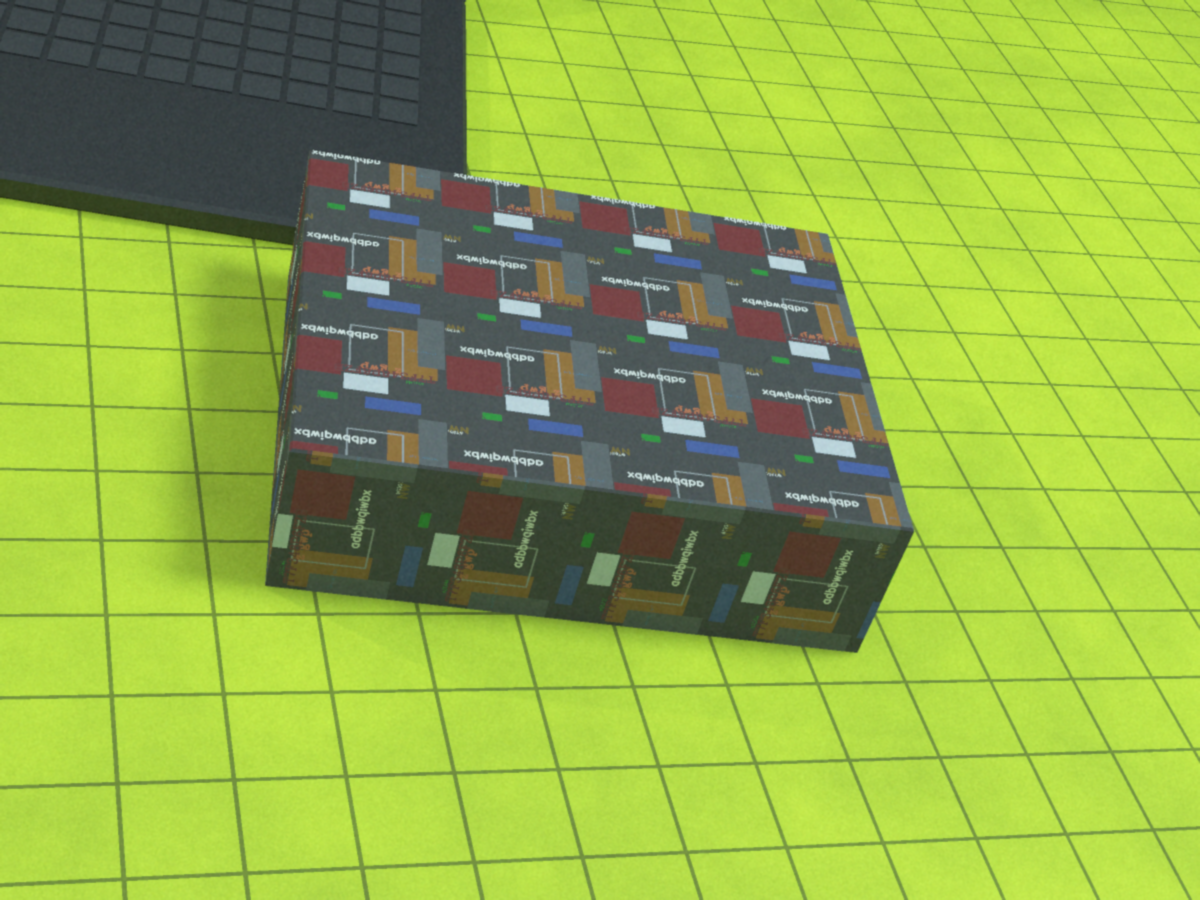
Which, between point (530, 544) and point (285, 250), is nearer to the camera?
point (530, 544)

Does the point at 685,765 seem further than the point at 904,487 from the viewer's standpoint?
No

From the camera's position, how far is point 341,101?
799mm

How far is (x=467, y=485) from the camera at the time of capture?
578mm

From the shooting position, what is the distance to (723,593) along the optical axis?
0.62 meters

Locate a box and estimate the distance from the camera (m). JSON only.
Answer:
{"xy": [576, 412], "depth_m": 0.608}

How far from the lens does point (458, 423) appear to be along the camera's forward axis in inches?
23.24

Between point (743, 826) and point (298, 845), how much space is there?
13.2 cm

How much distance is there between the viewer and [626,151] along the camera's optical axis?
84.9 cm

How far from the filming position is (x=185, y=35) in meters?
0.81

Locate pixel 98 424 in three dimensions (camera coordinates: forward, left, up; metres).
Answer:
(0.637, 0.165, 0.008)

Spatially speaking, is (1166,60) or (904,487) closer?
(904,487)

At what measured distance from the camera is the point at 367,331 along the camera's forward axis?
614 millimetres

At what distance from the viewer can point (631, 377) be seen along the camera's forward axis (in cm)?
62.9

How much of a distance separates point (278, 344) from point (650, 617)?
17.4 centimetres

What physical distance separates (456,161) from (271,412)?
172mm

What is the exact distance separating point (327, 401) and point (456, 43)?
0.32 meters

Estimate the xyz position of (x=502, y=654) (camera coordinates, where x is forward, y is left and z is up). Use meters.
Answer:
(0.602, 0.030, -0.064)
